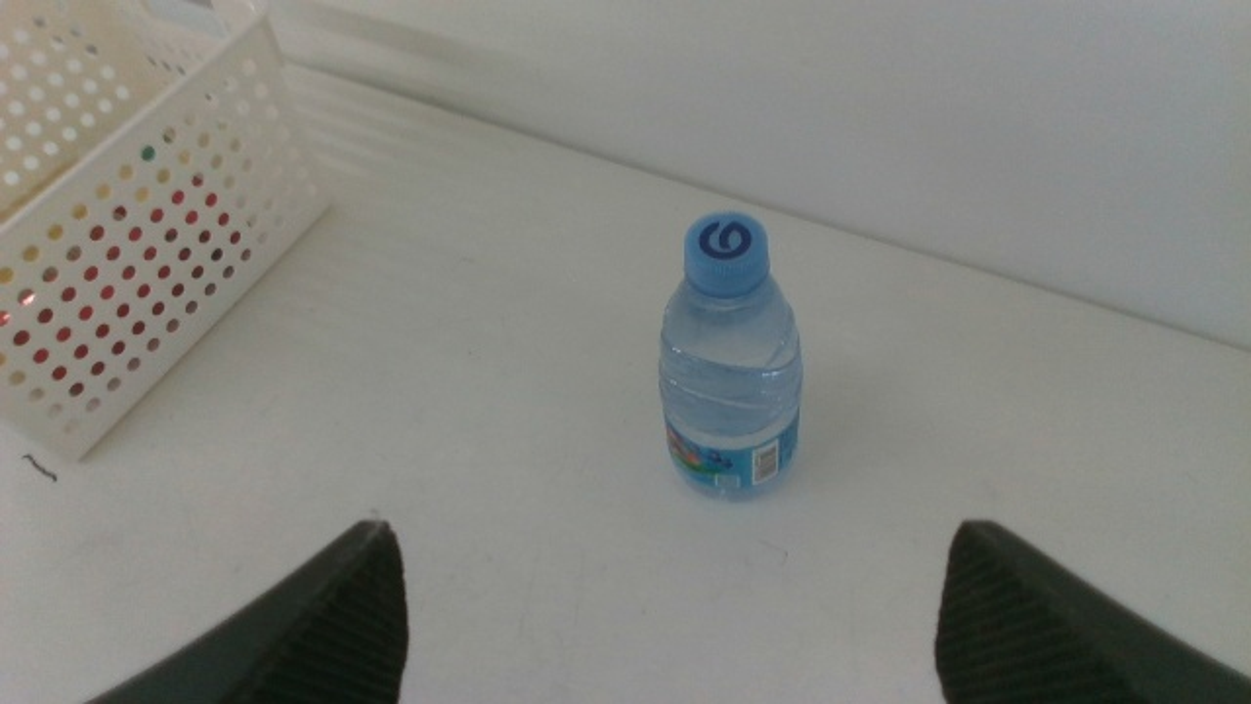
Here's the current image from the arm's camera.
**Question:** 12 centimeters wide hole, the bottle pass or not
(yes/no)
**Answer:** yes

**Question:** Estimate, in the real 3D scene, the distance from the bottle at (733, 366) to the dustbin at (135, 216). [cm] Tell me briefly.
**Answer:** roughly 32.8 centimeters

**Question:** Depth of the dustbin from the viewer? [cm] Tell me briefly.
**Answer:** 46.5 centimeters, roughly.

